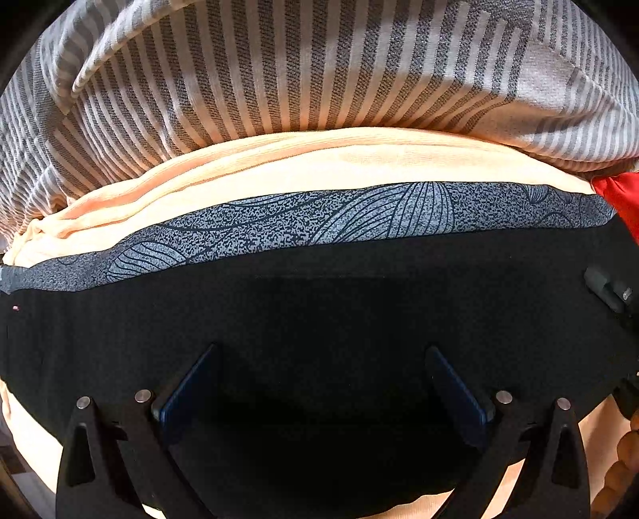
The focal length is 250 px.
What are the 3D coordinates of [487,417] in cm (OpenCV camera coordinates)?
(5.5, 4.8, 5.6)

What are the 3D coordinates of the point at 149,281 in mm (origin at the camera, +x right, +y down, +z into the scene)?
(-116, 7, 140)

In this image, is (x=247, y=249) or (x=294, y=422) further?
(x=247, y=249)

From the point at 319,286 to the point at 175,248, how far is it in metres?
0.094

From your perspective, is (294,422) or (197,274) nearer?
(294,422)

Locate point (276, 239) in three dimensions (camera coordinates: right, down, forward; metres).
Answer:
(-0.024, -0.018, 0.138)

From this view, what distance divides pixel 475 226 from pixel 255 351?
0.152 m

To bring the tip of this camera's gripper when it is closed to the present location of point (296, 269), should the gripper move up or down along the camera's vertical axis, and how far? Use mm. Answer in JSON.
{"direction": "up", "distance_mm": 36}

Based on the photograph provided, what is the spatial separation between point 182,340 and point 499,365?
7.01 inches

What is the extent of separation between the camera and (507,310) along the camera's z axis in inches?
4.45

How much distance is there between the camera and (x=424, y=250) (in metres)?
0.134

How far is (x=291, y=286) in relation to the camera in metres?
0.131

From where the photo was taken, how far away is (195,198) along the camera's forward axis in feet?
0.419

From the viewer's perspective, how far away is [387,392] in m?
0.104

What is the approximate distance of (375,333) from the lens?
117mm

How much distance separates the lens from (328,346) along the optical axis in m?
0.116

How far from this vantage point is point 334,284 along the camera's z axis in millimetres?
130

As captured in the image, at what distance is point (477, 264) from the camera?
0.127m

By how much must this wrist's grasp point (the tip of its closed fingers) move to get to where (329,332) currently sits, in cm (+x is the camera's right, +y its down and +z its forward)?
(0.5, -0.4, -1.1)

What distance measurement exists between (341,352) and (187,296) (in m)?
0.095

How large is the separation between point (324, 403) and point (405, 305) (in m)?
0.064

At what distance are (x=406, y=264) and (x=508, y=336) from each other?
2.99 inches

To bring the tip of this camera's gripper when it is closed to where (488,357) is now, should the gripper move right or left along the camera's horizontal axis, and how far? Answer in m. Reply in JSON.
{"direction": "right", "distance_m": 0.091}

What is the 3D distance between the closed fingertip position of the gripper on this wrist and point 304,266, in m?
0.038
